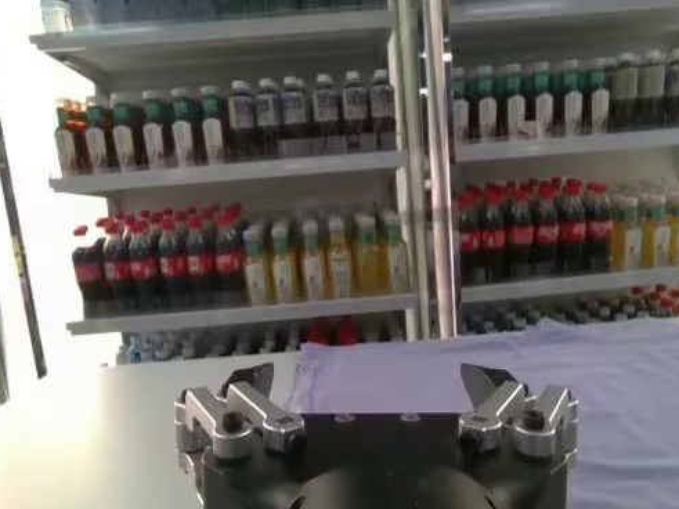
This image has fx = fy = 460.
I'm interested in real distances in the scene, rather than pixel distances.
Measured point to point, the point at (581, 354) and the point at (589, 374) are 2.3 in apart.
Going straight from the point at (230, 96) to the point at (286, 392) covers 32.7 in.
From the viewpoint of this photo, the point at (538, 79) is 45.2 in away.
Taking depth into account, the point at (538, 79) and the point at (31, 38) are 49.0 in apart.
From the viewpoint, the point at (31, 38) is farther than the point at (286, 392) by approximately 21.6 in.
